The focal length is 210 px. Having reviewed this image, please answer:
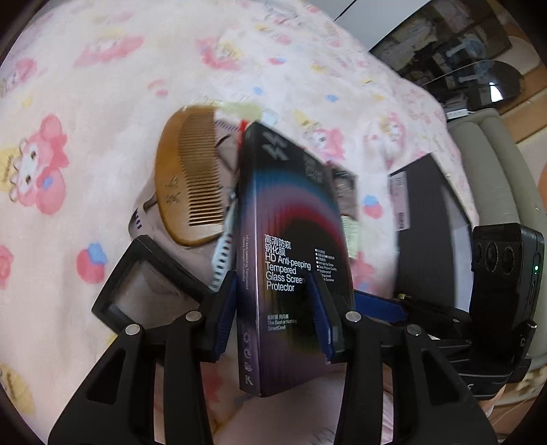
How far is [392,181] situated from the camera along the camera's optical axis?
287mm

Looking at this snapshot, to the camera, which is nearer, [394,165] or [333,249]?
[333,249]

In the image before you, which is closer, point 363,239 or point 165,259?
point 165,259

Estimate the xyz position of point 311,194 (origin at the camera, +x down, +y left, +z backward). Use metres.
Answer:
(-0.023, -0.032, -0.161)

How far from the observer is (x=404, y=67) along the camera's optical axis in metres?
1.181

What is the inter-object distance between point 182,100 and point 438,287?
334 millimetres

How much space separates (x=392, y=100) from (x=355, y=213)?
1.085ft

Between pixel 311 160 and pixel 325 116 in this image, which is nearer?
pixel 311 160

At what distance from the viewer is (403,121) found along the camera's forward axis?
0.352 m

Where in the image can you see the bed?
[85,85]

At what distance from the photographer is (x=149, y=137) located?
141 millimetres

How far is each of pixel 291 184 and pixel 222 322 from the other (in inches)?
4.09

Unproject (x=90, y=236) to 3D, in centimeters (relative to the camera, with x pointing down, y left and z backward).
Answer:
(0.8, 12.4, -10.6)

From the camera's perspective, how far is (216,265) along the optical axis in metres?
0.143

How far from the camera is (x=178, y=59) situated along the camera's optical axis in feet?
0.558

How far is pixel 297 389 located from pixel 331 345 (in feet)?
0.403

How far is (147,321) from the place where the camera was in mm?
111

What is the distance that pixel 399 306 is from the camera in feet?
0.474
